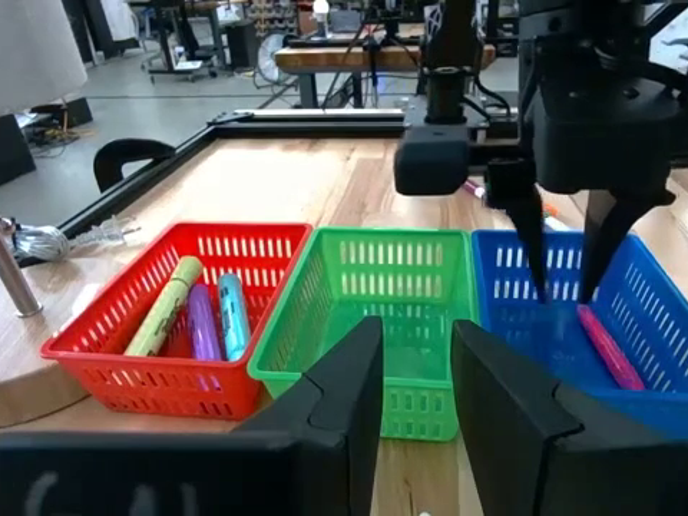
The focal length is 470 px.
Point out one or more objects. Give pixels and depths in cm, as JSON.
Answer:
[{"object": "green bin", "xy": [380, 287], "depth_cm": 35.7}]

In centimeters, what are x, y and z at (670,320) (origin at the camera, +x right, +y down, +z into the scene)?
(18.6, 3.6, 24.7)

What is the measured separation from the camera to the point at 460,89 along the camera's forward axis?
66.5 centimetres

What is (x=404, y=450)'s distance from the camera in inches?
9.62

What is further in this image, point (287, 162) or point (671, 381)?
point (287, 162)

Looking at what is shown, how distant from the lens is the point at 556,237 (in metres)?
0.317

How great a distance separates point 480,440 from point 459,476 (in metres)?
0.169

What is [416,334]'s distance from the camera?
12.89 inches

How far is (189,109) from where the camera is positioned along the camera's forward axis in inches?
133.64

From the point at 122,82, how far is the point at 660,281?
494.6 cm

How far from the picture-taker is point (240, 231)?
0.364 m

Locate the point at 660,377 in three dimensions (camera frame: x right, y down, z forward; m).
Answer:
(0.183, 0.069, 0.252)

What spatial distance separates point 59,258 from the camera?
1.293 ft

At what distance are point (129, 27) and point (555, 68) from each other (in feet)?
15.583

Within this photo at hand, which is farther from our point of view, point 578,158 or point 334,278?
point 334,278

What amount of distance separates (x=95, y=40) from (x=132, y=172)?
4.310 m

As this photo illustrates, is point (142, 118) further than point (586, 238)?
Yes

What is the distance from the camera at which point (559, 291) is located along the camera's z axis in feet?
1.093
